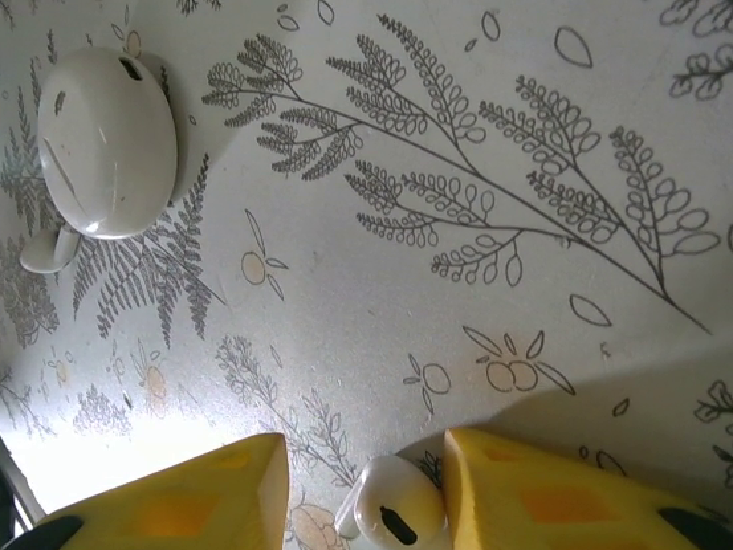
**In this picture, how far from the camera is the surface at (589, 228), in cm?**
7.3 cm.

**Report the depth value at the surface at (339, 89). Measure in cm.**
9.7 cm.

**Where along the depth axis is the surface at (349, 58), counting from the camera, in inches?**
3.7 in.

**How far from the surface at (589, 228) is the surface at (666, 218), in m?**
0.010 m.

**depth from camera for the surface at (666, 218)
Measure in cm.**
6.7 cm.

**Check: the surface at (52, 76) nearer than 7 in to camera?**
Yes.

